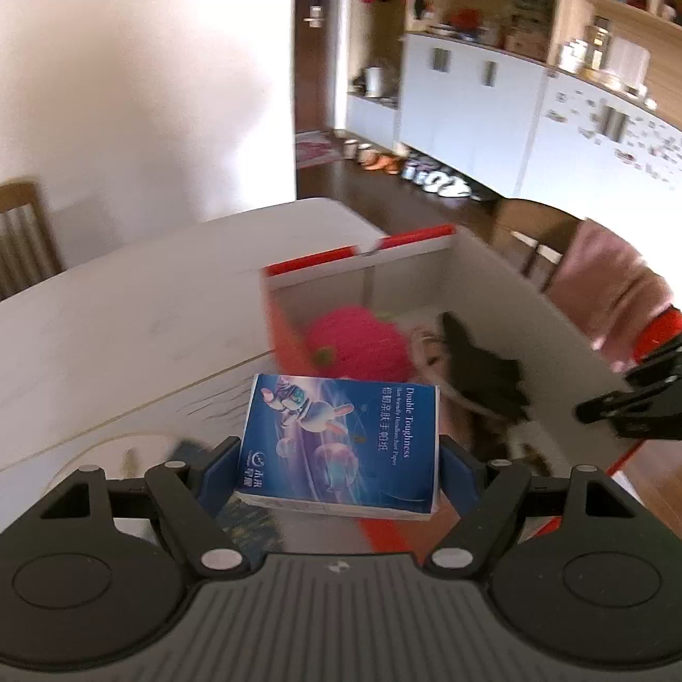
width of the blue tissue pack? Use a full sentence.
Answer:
Measured across, the blue tissue pack comes to 0.049 meters.
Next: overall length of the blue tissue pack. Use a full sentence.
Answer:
The physical length of the blue tissue pack comes to roughly 0.069 meters.
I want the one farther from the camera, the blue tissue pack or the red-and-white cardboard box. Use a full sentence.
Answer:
Depth comparison of the blue tissue pack and the red-and-white cardboard box: the farther is the red-and-white cardboard box.
